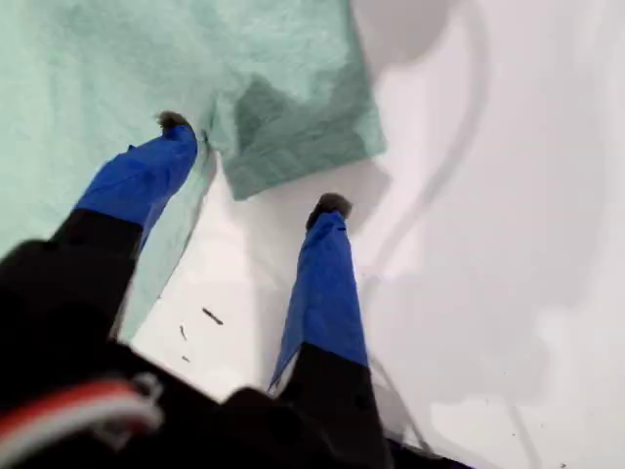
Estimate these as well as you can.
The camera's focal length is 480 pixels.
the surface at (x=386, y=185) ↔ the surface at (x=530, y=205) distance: 2.7 inches
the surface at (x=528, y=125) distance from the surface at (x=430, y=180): 2.0 inches
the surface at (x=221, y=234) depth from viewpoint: 11.3 inches
